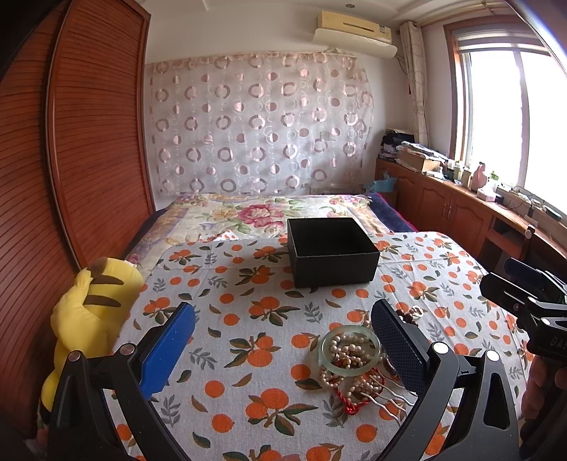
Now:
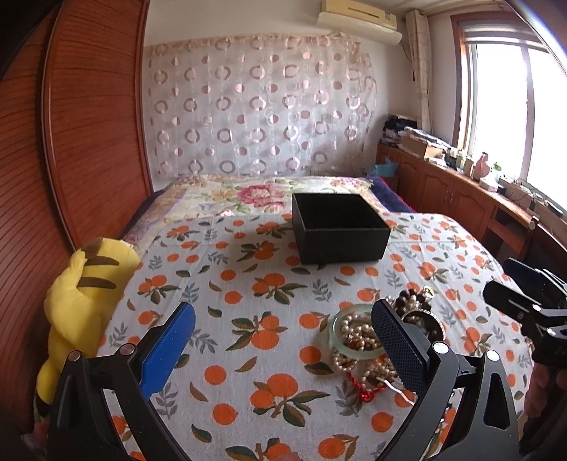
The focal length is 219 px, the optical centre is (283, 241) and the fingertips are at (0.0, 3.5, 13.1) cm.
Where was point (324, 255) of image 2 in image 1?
[316, 279]
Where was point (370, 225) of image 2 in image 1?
[359, 250]
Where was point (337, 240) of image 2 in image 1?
[328, 266]
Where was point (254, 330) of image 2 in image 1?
[250, 349]
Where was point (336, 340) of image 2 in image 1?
[324, 358]
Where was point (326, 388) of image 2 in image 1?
[314, 401]
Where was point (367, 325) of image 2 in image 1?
[354, 345]
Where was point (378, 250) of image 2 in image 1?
[368, 273]
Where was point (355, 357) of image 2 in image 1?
[342, 374]
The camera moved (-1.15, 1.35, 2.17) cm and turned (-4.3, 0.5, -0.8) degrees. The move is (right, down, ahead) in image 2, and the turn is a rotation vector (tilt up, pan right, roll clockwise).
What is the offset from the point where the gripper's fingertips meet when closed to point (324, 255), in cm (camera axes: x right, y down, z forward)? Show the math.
In image 1: (316, 279)
Lens distortion: small
With the camera's turn undone = (316, 279) rotated by (4.3, -0.5, 0.8) degrees = (313, 263)
Disparity in x = 313 − 324 = -11 px
Pixels from centre = 313 − 283 = 30 px
Depth = (focal length × move right − pixels from centre × move ahead) / disparity = (219 × (-1.15) − 30 × 2.17) / (-11) = (-251.85 − 65.1) / (-11) = -316.95 / (-11) = 28.8 cm
Right of the camera ≈ 5.6 cm
Down from the camera ≈ 1.9 cm
From the fingertips = (right, down, depth) − fingertips = (5.6, 1.9, 28.8) − (0.0, 3.5, 13.1) = (5.6, -1.6, 15.7) cm
Between the fingers? no
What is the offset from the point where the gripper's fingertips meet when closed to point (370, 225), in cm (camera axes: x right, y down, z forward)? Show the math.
In image 1: (359, 250)
Lens distortion: too large to triangulate
Depth ≈ 33.6 cm
Right of the camera ≈ 14.2 cm
Down from the camera ≈ -2.6 cm
From the fingertips = (right, down, depth) − fingertips = (14.2, -2.6, 33.6) − (0.0, 3.5, 13.1) = (14.2, -6.1, 20.5) cm
Between the fingers? no
